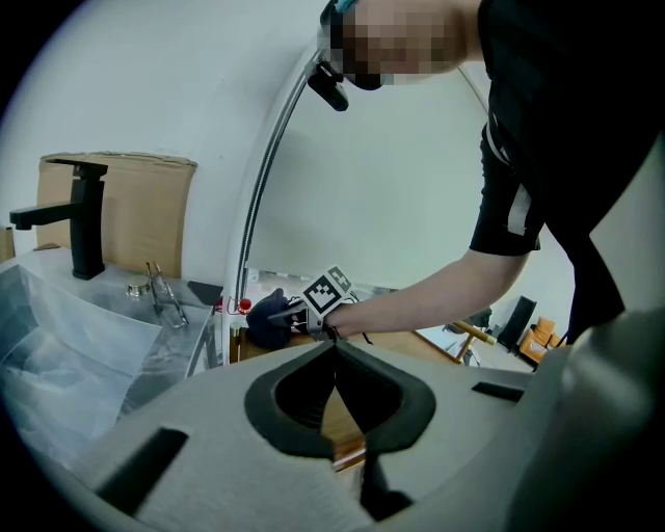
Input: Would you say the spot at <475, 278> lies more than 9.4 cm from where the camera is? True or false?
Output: true
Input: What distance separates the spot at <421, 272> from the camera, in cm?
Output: 85.3 cm.
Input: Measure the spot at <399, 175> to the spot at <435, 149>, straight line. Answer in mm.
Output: approx 366 mm
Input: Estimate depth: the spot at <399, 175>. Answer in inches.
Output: It's 24.2 in away.
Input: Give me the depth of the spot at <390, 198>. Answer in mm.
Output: Its depth is about 630 mm.
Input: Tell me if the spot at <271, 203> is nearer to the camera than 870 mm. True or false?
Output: true
